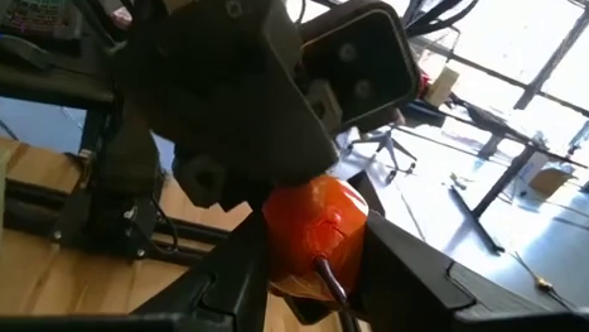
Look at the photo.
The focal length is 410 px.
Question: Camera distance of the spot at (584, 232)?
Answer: ~393.3 centimeters

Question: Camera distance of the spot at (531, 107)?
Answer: ~419.3 centimeters

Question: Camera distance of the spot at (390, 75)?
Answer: ~18.3 centimeters

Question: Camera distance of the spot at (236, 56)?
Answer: ~11.6 centimeters

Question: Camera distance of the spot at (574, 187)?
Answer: ~475.6 centimeters

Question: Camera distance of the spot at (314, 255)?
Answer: ~8.8 centimeters

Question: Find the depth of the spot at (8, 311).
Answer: ~43.5 centimeters

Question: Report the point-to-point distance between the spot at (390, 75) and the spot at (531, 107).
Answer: ~468.0 centimeters

